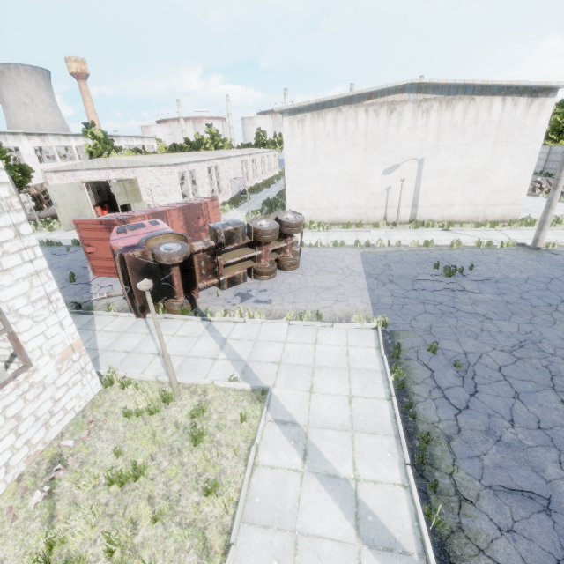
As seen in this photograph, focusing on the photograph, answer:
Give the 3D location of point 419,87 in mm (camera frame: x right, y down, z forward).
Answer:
(8504, -12059, 17500)

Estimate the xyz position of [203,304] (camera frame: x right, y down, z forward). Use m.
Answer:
(-3.33, 0.95, 11.90)

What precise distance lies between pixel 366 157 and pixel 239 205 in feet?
52.5

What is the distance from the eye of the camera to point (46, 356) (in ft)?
20.8

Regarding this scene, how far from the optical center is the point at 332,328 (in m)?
9.85

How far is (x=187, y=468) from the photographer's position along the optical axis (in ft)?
19.0

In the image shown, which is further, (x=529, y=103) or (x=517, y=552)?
(x=529, y=103)

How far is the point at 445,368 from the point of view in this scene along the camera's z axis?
7.83m

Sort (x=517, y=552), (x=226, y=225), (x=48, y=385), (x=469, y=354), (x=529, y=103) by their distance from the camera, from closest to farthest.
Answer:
(x=517, y=552) → (x=48, y=385) → (x=469, y=354) → (x=226, y=225) → (x=529, y=103)

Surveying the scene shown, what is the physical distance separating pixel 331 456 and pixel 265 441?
1447 millimetres

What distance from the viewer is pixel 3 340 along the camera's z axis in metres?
7.30

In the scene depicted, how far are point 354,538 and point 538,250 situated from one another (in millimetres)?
17393

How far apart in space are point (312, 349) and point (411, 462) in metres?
3.94

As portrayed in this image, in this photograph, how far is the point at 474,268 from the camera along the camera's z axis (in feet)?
44.6

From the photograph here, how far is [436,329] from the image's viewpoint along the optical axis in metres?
9.48

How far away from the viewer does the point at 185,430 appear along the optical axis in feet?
21.5

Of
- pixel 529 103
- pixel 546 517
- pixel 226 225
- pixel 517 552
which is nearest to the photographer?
pixel 517 552

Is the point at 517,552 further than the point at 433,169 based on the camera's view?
No

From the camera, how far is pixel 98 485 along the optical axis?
5.58 metres

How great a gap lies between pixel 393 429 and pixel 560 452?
3.15 m

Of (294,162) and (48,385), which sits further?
(294,162)

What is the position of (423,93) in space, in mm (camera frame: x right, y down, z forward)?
(8824, -11738, 17594)

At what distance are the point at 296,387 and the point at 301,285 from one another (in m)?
6.02
